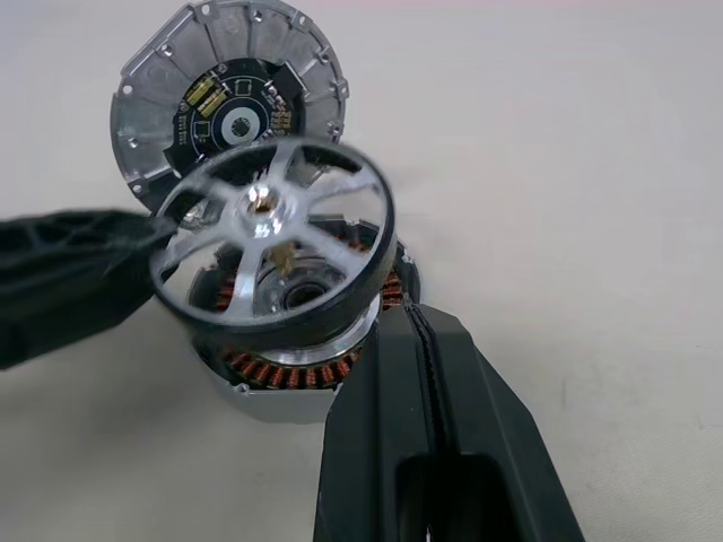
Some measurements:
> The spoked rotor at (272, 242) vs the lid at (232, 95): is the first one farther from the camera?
No
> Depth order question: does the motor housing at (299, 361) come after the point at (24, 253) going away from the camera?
Yes
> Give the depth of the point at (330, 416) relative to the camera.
2.6 in
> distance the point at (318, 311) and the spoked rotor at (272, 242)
1.3 in
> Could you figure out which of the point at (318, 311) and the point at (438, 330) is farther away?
The point at (318, 311)
